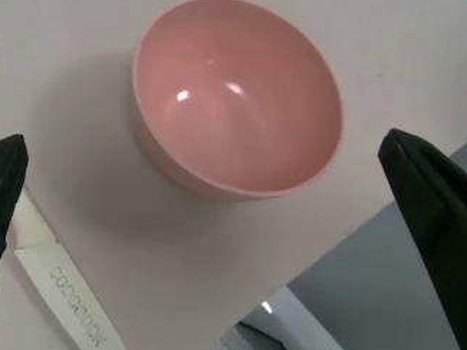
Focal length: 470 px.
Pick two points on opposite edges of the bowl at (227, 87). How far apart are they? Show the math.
Real size ~ 15.6 cm
Edges: (158, 18), (315, 175)
Size in the image = sqrt((315 - 158)**2 + (175 - 18)**2) = 222 px
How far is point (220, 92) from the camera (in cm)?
38.5
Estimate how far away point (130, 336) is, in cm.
31.1
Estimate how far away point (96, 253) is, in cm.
32.5
